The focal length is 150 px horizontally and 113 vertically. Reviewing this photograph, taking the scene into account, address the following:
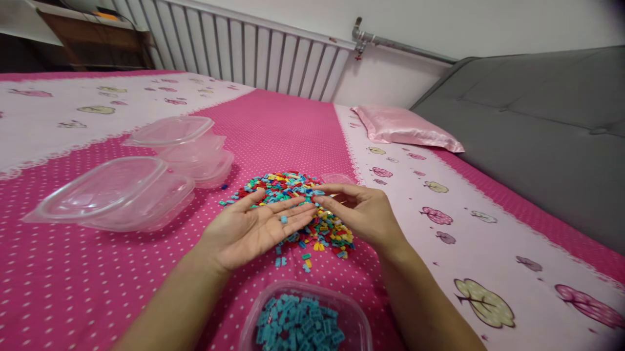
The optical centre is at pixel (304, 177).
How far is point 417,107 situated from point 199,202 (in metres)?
1.732

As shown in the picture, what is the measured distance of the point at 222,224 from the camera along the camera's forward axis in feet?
0.539

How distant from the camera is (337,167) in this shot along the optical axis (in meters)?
0.507

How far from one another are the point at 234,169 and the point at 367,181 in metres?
0.383

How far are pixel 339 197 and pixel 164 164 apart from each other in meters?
0.261

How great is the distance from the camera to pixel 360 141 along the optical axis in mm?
754

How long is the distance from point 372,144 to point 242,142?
597 mm

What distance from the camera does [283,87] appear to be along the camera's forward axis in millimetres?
1381

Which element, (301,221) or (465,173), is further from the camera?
(465,173)

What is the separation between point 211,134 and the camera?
298 mm

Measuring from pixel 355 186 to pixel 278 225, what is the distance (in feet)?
0.405

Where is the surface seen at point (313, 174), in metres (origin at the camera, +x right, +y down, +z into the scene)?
(0.026, -0.012, 0.440)

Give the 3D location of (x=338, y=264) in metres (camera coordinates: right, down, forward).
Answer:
(0.055, 0.188, 0.251)

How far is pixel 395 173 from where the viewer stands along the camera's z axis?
1.856 feet

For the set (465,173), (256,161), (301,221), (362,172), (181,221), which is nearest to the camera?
(301,221)

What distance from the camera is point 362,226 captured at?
162 mm

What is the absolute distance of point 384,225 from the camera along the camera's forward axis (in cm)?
16.0

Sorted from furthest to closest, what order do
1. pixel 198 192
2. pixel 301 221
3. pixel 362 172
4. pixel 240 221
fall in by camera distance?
pixel 362 172 → pixel 198 192 → pixel 301 221 → pixel 240 221

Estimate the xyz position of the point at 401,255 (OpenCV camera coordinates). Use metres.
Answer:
(0.097, 0.104, 0.154)

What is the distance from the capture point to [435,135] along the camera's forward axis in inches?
31.98

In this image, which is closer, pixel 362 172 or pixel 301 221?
pixel 301 221

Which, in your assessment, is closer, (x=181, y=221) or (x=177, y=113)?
(x=181, y=221)

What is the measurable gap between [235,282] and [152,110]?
749 mm
